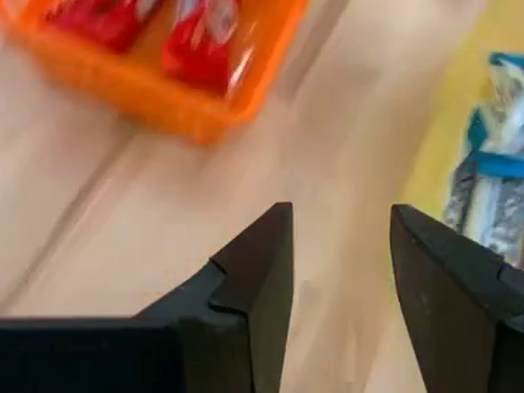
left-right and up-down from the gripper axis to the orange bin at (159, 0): Left by 8.3 cm; up by 4.5 cm
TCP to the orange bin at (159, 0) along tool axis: 14.5 cm
